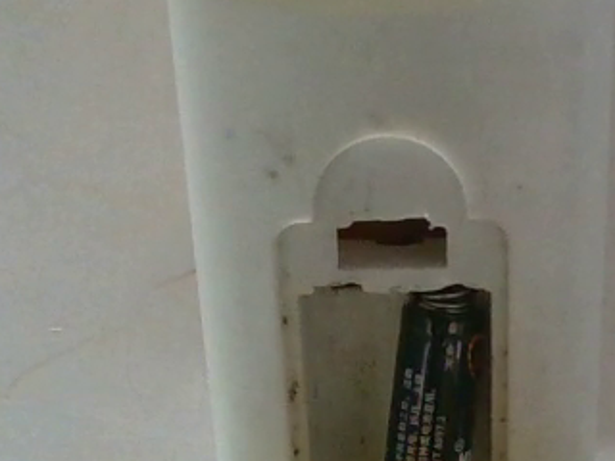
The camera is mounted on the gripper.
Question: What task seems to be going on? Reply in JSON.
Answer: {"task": "replacing batteries in a handheld device"}

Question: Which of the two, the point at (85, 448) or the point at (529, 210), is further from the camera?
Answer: point at (85, 448)

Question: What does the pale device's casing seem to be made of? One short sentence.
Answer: It seems to be made of plastic.

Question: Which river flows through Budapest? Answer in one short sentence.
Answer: The Danube flows through Budapest.

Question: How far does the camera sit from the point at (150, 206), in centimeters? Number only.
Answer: 11.2

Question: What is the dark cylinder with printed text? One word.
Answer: Battery

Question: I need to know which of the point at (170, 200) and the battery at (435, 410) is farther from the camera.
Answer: point at (170, 200)

